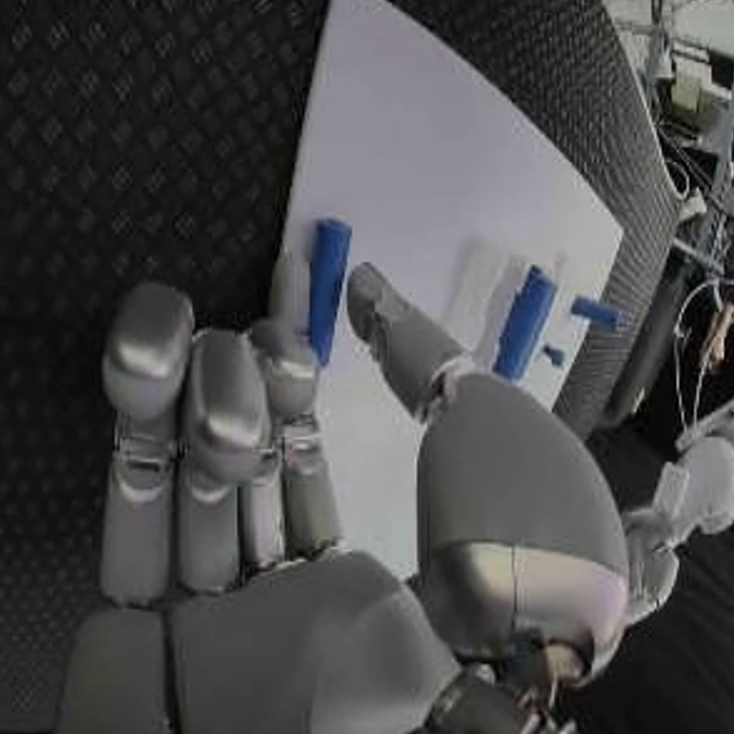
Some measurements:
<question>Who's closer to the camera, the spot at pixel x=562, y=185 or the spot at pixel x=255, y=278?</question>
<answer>spot at pixel x=255, y=278</answer>
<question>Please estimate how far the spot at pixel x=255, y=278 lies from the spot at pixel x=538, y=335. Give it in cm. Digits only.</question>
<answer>18.0</answer>
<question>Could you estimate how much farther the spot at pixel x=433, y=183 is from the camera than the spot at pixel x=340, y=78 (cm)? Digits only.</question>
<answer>4.6</answer>
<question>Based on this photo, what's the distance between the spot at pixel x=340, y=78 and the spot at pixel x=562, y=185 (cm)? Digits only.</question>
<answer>19.1</answer>
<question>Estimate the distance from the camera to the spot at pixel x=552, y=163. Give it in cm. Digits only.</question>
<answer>20.0</answer>
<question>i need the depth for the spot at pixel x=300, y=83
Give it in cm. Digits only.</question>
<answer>10.6</answer>
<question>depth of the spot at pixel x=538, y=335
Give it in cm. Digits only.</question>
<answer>21.2</answer>
